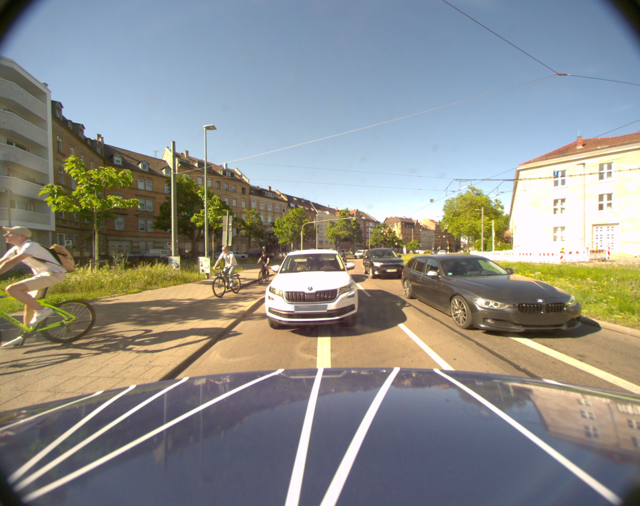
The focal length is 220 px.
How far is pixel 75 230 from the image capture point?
2764 cm

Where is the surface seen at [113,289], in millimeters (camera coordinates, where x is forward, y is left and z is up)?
(8300, 7675, -1242)

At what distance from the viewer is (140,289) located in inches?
339

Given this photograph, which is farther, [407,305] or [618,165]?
[618,165]

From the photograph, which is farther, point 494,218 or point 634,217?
point 494,218

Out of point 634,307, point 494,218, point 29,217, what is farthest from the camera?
point 494,218

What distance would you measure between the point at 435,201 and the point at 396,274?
11085 mm

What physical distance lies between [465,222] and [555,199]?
25013 millimetres

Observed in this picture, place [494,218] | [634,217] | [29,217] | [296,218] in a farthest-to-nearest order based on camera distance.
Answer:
1. [494,218]
2. [296,218]
3. [634,217]
4. [29,217]

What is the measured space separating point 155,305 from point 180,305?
2.27ft

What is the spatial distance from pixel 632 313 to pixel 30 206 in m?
40.4

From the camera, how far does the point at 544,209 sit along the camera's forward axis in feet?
95.7

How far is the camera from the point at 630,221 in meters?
24.9

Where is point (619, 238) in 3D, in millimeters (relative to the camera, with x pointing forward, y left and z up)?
(25431, -33721, 1916)

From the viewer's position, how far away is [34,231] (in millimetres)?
22801

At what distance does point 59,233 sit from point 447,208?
71456 millimetres

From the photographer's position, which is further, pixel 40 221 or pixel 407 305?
pixel 40 221

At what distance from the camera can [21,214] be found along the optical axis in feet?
66.7

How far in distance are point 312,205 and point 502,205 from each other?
2094 inches

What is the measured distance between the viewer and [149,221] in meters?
40.1

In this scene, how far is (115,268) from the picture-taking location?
32.6 feet

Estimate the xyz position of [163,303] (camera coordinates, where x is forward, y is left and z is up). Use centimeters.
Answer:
(722, 506, -153)

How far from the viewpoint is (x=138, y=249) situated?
3879 cm
